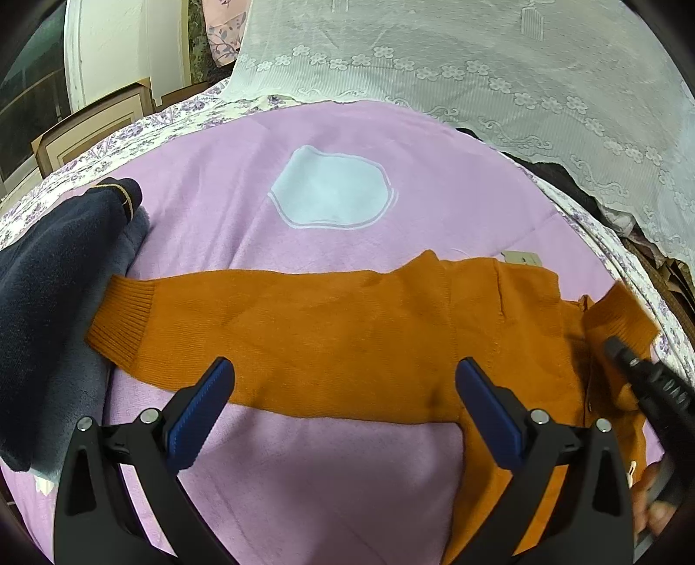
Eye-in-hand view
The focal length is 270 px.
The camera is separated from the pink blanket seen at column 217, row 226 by 0.231m.
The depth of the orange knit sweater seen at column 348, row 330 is 0.175m.
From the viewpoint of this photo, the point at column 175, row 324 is 0.166m away.
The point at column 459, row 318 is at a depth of 0.185m.
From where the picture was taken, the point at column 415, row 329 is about 0.174m away.
